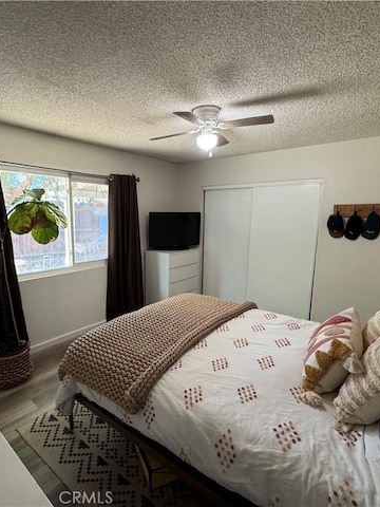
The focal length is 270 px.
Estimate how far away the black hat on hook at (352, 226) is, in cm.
295.9
